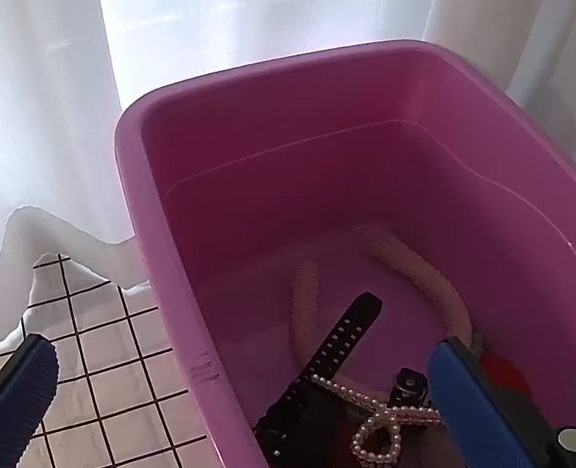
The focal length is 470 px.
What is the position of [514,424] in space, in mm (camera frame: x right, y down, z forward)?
(45, 37, 78)

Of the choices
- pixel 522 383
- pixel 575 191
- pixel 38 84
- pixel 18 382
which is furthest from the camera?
pixel 522 383

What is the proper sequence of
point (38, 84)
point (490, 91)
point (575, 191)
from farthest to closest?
point (490, 91), point (575, 191), point (38, 84)

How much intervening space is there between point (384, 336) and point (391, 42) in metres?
0.230

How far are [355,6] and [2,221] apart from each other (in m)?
0.326

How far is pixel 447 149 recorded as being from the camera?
1.120ft

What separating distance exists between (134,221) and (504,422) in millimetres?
173

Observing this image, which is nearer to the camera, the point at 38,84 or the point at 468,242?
the point at 38,84

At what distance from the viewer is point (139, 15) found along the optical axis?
0.274 metres

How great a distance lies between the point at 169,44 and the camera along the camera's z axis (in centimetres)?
30.2

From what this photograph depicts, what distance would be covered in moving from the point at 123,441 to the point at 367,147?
0.957 ft

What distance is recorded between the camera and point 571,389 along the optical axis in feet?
0.920

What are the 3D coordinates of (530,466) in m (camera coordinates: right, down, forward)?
(0.044, 0.041, 0.068)

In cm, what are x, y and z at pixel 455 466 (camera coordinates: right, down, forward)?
(12.6, 17.0, 29.8)

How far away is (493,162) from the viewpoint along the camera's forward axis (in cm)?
30.9

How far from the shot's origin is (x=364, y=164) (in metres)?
0.371

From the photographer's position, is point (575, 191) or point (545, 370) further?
point (545, 370)

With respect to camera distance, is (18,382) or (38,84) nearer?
(18,382)

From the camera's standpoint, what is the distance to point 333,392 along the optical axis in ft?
1.002

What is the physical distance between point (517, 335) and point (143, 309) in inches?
11.94

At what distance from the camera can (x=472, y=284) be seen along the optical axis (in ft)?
1.191

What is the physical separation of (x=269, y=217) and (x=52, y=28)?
0.216 meters

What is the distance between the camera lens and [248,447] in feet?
0.493
